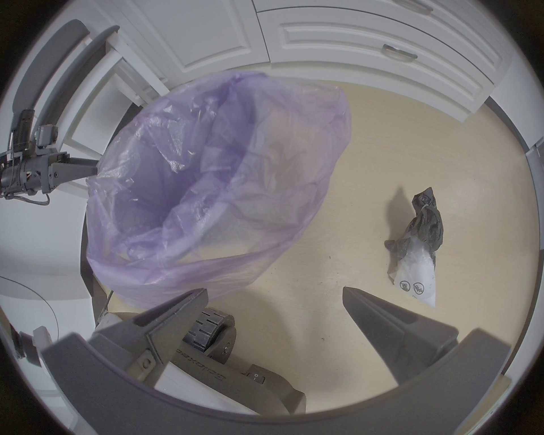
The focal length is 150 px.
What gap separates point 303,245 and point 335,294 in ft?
0.415

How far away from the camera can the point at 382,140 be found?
30.9 cm

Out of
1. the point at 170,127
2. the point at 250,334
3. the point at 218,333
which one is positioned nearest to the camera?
the point at 170,127

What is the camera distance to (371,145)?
0.314 m

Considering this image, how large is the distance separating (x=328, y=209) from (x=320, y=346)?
0.310m

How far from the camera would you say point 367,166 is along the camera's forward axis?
1.007 feet

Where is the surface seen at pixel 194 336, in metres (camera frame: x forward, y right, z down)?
(0.193, -0.133, 0.205)

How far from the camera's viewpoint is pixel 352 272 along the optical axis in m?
0.274

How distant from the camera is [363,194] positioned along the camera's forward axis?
298 millimetres

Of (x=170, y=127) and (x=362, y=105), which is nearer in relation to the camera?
(x=170, y=127)

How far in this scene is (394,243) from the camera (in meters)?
0.250

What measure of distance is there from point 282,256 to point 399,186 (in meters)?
0.328

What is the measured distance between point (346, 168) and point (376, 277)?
258 millimetres

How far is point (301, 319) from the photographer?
0.276 metres

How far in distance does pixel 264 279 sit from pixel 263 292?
0.030 m

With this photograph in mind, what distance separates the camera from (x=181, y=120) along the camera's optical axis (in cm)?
15.9

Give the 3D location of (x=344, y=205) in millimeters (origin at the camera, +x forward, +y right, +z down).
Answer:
(303, 162, -27)

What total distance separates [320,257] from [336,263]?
36mm

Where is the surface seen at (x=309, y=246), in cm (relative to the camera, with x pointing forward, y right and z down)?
(30.3, 8.1, 6.1)

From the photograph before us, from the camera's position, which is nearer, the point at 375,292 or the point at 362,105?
the point at 375,292

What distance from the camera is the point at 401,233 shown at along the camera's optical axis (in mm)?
263

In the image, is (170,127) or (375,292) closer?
(170,127)

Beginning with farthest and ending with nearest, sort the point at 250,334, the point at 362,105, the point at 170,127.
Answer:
the point at 362,105 > the point at 250,334 > the point at 170,127
